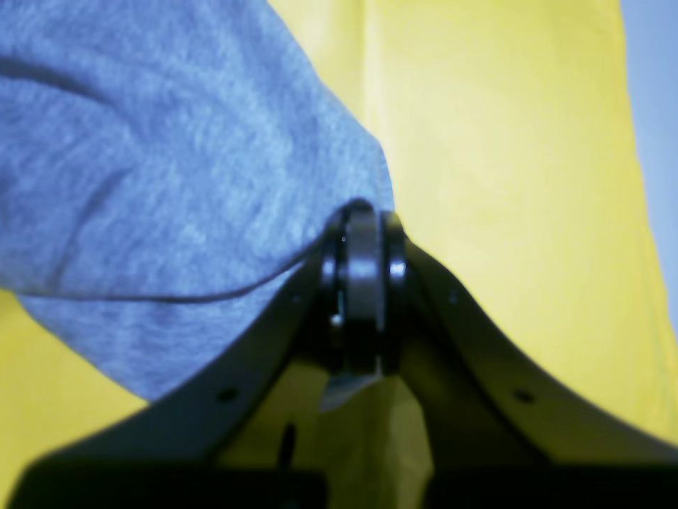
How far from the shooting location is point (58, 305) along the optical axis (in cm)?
13.8

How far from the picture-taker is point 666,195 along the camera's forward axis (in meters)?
0.249

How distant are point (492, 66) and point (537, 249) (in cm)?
11.9

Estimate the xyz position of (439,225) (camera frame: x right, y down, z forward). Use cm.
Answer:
(5.3, -1.5, 19.9)

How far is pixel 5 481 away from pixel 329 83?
21.1 cm

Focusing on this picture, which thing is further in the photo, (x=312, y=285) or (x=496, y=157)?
(x=496, y=157)

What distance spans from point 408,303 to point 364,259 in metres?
0.015

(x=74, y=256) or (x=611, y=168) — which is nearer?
(x=74, y=256)

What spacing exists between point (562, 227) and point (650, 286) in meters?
0.071

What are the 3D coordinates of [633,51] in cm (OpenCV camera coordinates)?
(22.3, -15.4, 27.4)

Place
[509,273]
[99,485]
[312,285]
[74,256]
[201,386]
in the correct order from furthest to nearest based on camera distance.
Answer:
[509,273] > [74,256] > [312,285] > [201,386] > [99,485]

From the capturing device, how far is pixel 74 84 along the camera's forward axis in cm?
14.2

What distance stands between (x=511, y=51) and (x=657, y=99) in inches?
5.13

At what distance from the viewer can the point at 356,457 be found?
0.172 metres

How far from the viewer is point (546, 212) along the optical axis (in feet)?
0.714

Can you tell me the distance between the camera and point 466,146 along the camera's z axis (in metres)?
0.215

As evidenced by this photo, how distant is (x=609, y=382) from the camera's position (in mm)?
202

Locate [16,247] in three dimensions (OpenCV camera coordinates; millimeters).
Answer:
(-102, -2, 131)

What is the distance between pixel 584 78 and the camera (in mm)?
251

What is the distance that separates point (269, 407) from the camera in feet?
0.203

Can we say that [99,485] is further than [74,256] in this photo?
No

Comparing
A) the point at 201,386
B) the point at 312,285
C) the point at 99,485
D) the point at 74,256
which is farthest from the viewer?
the point at 74,256

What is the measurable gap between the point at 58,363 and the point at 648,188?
339 millimetres
